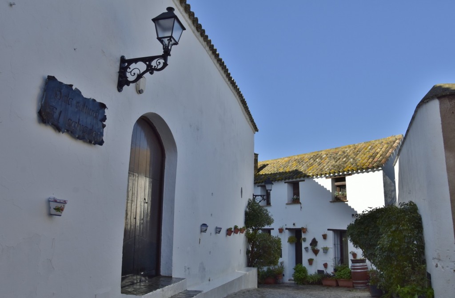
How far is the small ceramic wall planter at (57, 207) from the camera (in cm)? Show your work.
Endpoints: (48, 202), (67, 202)
Real size ≈ 17.3 cm
Apparent size = 67 - 48 = 19 px
Focal length ≈ 360 px
Depth = focal length × real size / apparent size = 360 × 17.3 / 19 = 327.8 cm
